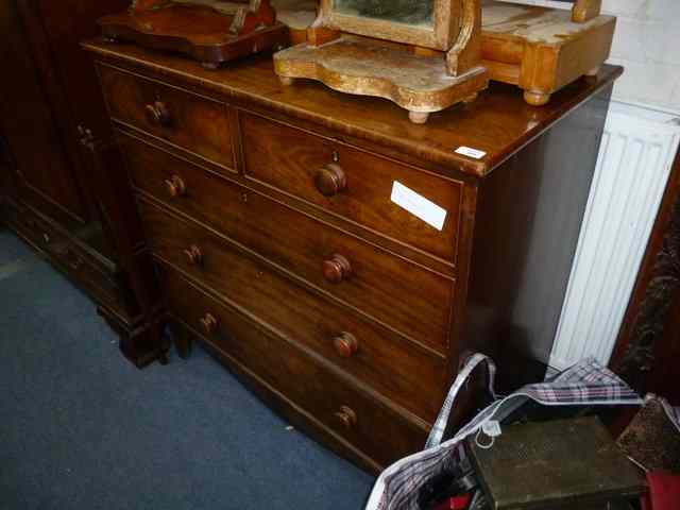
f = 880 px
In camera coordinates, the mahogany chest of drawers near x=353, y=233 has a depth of 1.63 m.
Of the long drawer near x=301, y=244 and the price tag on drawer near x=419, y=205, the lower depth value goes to the price tag on drawer.
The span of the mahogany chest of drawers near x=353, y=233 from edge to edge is 0.93 m.
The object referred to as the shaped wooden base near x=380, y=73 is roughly 0.37 m long.
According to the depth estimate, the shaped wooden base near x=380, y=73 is 1.52 m from the camera.
